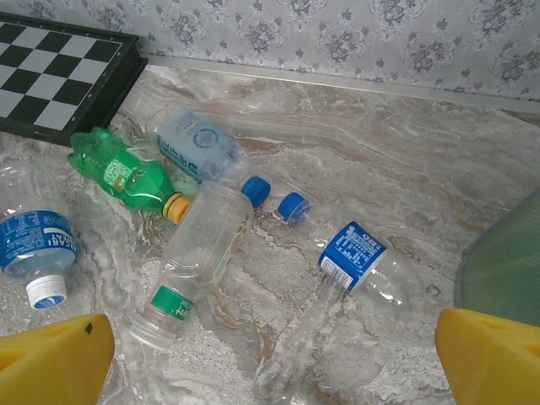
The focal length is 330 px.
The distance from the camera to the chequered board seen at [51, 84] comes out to 43.3 cm.
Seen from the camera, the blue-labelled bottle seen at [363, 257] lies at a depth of 29.6 cm.
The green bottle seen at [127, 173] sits 34.3 cm from the camera.
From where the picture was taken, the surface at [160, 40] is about 51.0 cm away.
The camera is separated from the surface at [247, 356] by 31.6 cm.
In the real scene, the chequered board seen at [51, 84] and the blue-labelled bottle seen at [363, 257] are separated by 44.9 cm, point to point.
